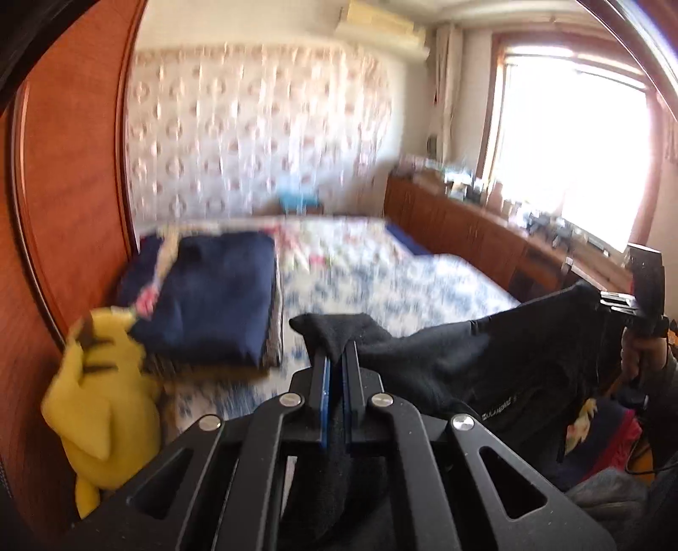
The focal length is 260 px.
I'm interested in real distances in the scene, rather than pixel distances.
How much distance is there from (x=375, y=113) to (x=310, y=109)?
574mm

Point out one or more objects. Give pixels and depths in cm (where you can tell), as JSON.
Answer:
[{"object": "wooden sideboard", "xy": [487, 225], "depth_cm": 139.2}, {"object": "black garment", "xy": [487, 360]}, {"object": "yellow plush toy", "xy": [98, 403]}]

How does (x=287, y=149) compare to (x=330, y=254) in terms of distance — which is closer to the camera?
(x=330, y=254)

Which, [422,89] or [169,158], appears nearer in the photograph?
[169,158]

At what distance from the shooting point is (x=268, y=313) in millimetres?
330

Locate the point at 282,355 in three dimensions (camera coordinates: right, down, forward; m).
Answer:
(-0.073, 0.098, 0.326)

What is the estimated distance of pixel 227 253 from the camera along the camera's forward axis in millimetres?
394

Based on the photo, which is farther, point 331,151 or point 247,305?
point 331,151

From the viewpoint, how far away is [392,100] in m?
1.876

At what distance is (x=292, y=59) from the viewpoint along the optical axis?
143.0 centimetres

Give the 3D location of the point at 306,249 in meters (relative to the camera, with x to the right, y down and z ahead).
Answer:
(-0.146, -0.145, 1.198)

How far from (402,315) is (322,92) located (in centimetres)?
199.2

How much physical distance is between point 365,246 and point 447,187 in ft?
3.048

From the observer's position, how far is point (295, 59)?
1440 millimetres

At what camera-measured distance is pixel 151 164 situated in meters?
1.460

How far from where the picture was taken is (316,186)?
210.4 centimetres

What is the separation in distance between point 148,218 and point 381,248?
1.830 meters

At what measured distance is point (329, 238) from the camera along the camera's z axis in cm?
134.4
